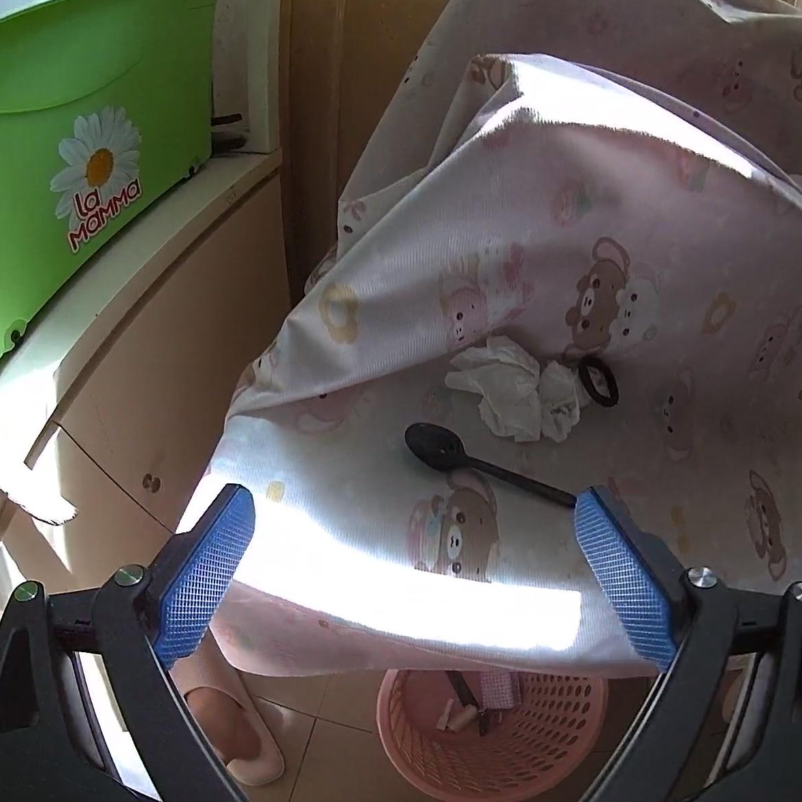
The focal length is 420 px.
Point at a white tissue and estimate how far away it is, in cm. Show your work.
Location: (523, 400)
Edge pixels: (452, 361), (575, 424)
Apparent size = √((575 − 452)² + (424 − 361)²) = 138 px
Real size ≈ 9.7 cm
Distance from the camera = focal length × real size / apparent size = 420 × 9.7 / 138 = 29.5 cm
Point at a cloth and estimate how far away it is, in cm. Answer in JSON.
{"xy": [569, 210], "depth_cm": 21.4}
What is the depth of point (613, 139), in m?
0.180
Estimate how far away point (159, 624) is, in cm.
5.7
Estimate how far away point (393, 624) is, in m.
0.189
